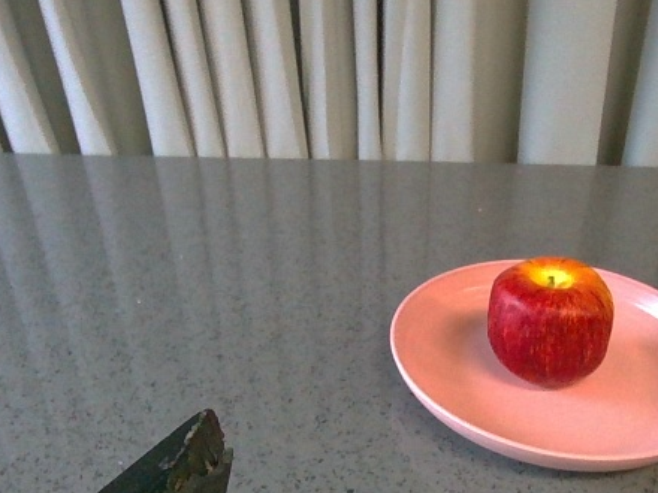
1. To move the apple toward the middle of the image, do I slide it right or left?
Left.
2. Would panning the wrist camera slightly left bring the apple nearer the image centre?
No.
